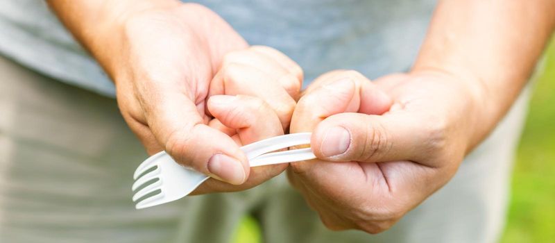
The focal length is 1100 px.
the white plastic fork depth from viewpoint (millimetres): 546
